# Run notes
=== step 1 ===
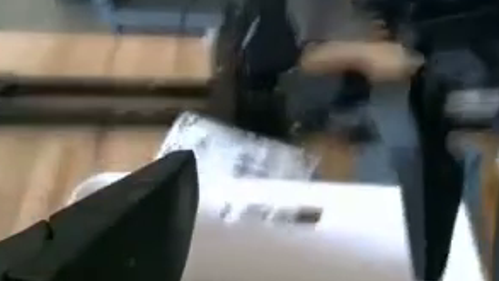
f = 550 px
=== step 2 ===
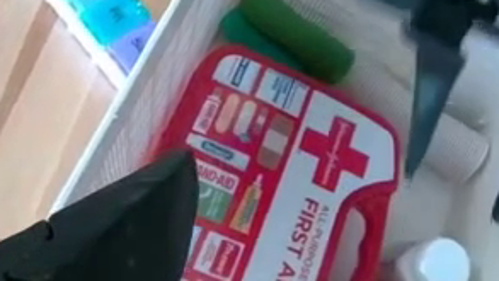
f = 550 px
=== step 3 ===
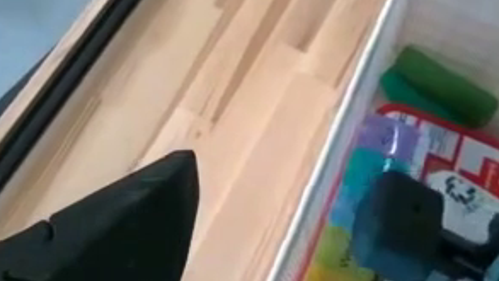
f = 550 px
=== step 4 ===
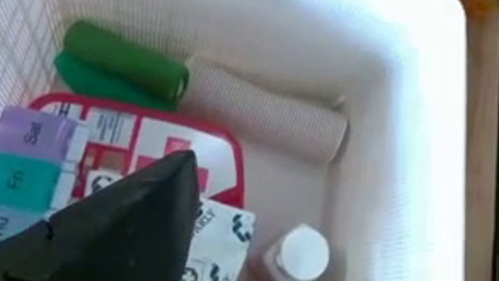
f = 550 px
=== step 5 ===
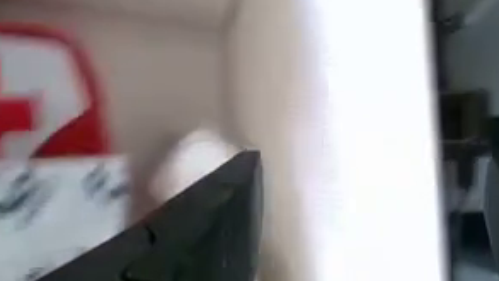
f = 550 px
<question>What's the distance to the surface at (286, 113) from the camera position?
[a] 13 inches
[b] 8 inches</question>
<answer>a</answer>
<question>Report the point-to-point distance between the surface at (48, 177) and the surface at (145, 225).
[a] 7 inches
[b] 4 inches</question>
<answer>a</answer>
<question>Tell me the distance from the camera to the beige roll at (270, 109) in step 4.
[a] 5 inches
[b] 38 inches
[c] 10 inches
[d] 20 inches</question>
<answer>d</answer>
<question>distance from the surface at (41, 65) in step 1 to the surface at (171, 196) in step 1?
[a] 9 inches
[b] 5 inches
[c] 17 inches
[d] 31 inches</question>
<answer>d</answer>
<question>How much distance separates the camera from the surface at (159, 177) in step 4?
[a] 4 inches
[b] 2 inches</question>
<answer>a</answer>
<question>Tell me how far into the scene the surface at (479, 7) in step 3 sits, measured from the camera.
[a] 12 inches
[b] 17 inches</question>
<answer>b</answer>
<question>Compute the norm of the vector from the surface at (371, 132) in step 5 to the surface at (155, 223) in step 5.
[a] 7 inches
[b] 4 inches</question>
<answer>a</answer>
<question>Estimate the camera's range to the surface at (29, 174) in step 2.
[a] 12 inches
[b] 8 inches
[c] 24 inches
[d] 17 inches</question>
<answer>d</answer>
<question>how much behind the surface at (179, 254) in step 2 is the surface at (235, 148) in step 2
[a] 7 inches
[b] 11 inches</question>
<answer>b</answer>
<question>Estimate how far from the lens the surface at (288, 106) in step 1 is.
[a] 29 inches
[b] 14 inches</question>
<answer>a</answer>
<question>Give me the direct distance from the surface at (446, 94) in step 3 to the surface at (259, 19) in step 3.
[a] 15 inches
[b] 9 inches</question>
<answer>b</answer>
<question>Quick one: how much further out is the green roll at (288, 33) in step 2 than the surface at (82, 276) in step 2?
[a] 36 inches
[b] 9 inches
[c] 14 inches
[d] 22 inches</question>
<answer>c</answer>
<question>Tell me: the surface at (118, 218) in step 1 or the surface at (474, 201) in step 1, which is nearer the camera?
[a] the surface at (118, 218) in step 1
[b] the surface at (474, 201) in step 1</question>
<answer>a</answer>
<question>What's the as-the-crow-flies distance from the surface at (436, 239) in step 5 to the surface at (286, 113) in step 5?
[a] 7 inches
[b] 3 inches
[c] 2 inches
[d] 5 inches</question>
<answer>d</answer>
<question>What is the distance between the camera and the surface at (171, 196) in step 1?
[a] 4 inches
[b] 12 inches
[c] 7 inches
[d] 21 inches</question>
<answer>a</answer>
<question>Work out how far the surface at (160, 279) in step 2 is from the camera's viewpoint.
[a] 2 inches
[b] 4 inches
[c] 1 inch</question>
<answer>b</answer>
